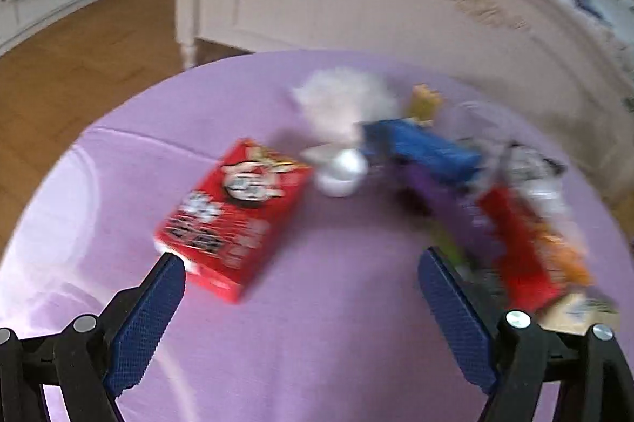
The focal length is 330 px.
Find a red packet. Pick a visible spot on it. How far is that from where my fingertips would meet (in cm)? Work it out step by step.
Where the fingertips would meet: pixel (301, 252), depth ~ 13.1 cm
Red packet: pixel (223, 230), depth ~ 16.0 cm
Ahead = object depth - fingertip depth = 16.0 - 13.1 = 2.9 cm
Right of the fingertips ~ -3.9 cm
Down from the fingertips ~ -0.3 cm
Distance = sqrt(ahead**2 + right**2 + down**2) = sqrt(2.9**2 + (-3.9)**2 + (-0.3)**2) = 4.9 cm
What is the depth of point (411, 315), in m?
0.175
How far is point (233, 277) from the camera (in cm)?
14.6
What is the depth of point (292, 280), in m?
0.180
